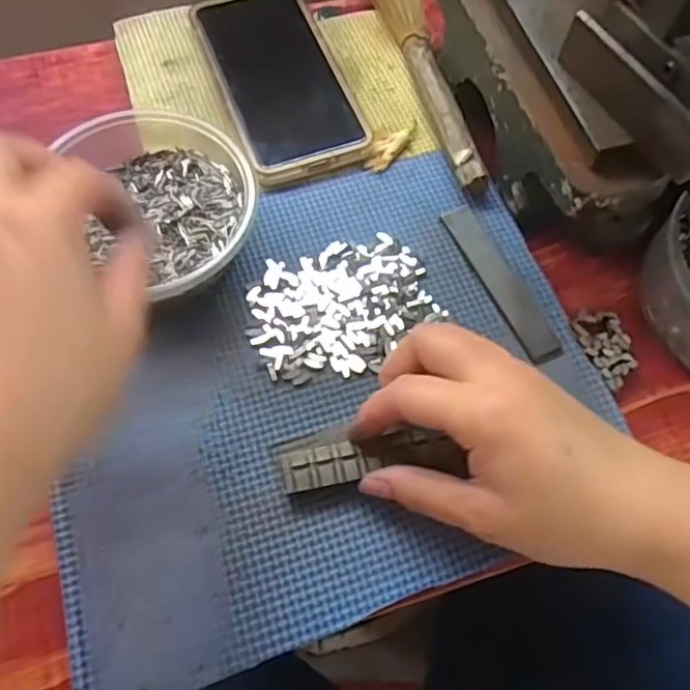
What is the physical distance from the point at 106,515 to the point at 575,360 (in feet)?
0.803

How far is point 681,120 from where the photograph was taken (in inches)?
11.05

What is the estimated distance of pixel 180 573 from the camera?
293 millimetres

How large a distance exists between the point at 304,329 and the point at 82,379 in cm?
14.8

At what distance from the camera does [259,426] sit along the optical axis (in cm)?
32.2

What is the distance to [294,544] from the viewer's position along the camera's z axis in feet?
0.980

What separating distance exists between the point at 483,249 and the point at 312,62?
0.164 metres

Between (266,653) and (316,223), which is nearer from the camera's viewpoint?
(266,653)

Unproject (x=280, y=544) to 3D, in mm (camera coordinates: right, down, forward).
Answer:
(-29, 90, 298)

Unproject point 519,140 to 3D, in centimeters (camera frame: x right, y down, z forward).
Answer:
(9.4, -11.0, 34.9)

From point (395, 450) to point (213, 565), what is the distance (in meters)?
0.096

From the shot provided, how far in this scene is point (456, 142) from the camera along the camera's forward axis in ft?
1.258

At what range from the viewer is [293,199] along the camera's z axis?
0.384 m

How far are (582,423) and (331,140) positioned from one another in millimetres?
223

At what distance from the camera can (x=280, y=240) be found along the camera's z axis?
368mm

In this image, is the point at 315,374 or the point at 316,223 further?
the point at 316,223

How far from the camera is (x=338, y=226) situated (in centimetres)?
37.6

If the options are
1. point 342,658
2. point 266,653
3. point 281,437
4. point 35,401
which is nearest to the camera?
point 35,401

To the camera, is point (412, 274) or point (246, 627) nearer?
point (246, 627)

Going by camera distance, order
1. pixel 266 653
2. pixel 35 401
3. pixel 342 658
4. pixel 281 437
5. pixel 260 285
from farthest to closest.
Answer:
pixel 342 658 > pixel 260 285 > pixel 281 437 > pixel 266 653 > pixel 35 401

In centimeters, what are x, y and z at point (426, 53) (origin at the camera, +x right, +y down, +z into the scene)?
(5.3, -18.9, 41.8)

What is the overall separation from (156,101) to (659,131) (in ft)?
0.964

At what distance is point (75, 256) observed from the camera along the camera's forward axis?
21.5 centimetres
